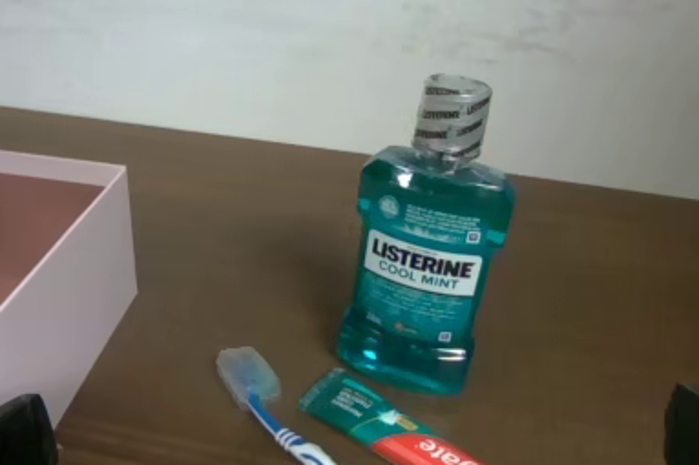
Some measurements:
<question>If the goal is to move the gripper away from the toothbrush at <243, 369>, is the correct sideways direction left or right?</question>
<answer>Right.</answer>
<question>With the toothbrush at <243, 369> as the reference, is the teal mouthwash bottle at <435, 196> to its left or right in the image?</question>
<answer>Right.</answer>
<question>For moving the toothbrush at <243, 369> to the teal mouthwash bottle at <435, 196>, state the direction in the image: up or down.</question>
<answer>Up.</answer>
